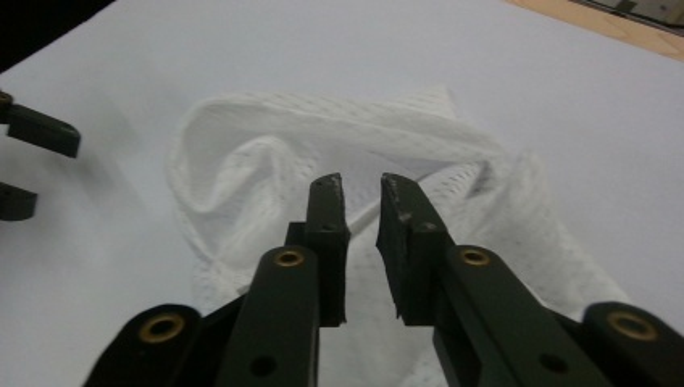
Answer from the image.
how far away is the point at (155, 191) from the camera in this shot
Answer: Depth: 9.9 inches.
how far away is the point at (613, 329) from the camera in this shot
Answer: Depth: 2.1 inches.
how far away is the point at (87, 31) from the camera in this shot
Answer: Depth: 15.2 inches.
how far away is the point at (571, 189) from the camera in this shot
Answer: Depth: 7.9 inches.
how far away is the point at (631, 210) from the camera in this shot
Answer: Depth: 7.4 inches.
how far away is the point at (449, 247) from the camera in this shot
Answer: Depth: 3.0 inches.
